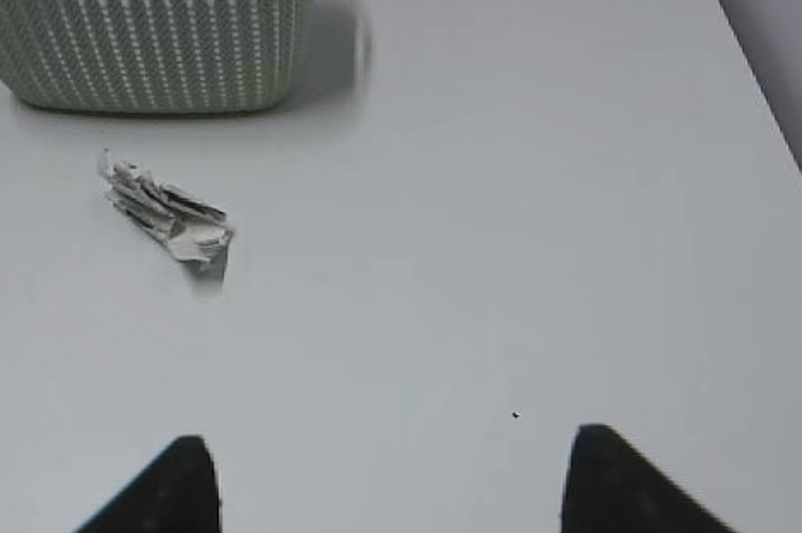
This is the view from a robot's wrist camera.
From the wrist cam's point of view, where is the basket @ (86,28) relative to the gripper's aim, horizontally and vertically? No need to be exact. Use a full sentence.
The lateral and vertical move bringing the gripper in line with the basket @ (86,28) is 16 centimeters left and 3 centimeters up.
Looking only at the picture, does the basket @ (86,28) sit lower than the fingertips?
No.
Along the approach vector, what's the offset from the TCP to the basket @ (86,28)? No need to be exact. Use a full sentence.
Along where the gripper points, the separation between its tips and the basket @ (86,28) is 37 centimeters.
